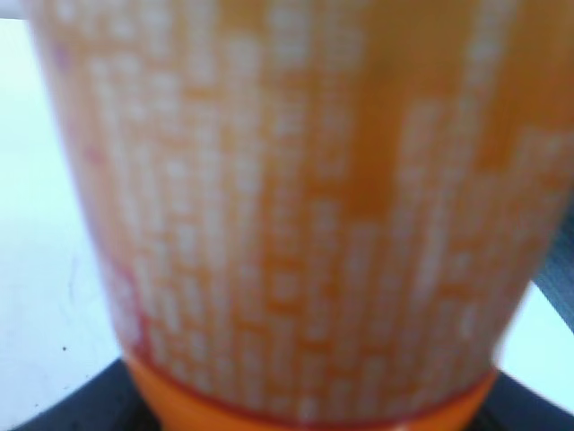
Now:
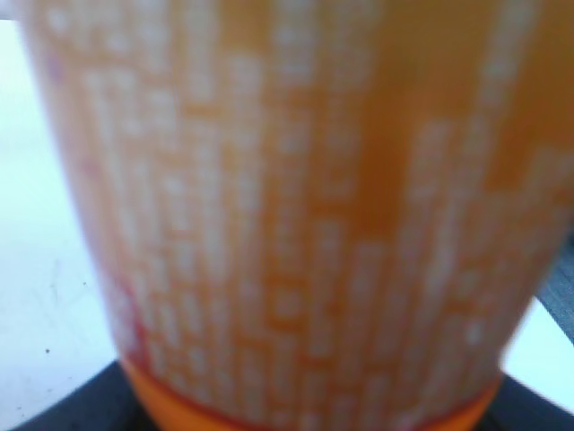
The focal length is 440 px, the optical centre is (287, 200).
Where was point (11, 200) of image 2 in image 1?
[29, 199]
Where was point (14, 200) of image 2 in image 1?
[33, 199]
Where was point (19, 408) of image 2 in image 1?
[36, 405]
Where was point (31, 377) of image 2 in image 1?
[49, 375]
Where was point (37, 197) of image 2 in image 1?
[55, 196]
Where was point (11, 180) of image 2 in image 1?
[29, 178]
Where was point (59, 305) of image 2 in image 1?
[76, 304]
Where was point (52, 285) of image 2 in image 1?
[69, 284]
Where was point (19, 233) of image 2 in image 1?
[37, 231]
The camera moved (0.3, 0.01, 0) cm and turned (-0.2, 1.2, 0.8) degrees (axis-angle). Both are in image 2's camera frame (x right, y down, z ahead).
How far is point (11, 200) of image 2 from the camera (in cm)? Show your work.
Match in image 1: (29, 199)
Lens distortion: small
With the camera's turn undone = (29, 199) rotated by (0.2, -1.2, -0.8) degrees = (16, 201)
Disparity in x = 16 − 11 = 5 px, too small to triangulate
Depth ≈ 21.9 cm
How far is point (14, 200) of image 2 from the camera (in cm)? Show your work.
Match in image 1: (33, 199)
Lens distortion: small
With the camera's turn undone = (33, 199) rotated by (0.2, -1.2, -0.8) degrees = (21, 201)
Disparity in x = 21 − 14 = 7 px, too small to triangulate
Depth ≈ 21.9 cm
